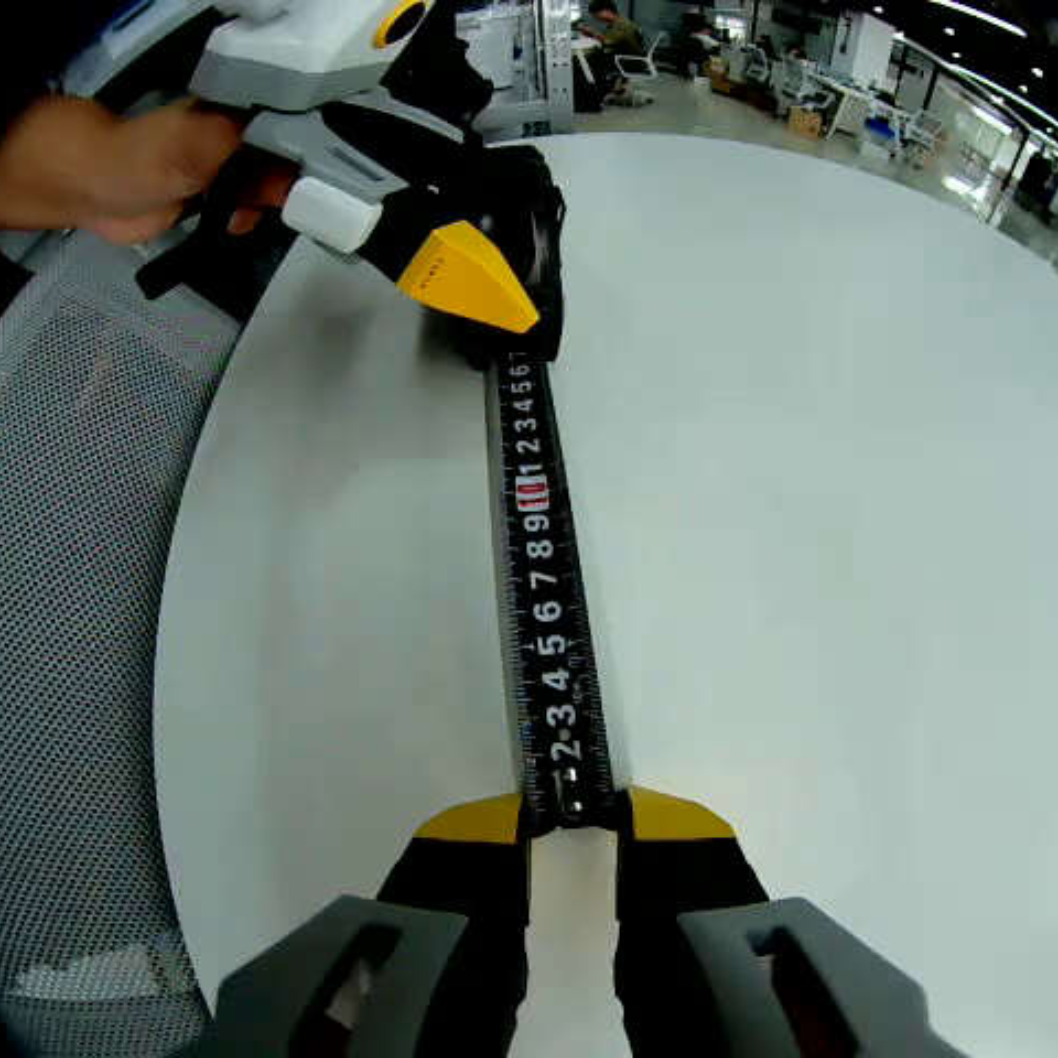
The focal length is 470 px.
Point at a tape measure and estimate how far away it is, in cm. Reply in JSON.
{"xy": [567, 787], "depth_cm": 10.6}
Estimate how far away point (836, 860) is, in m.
0.11
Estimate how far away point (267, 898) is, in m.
0.11
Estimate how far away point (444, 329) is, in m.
0.19
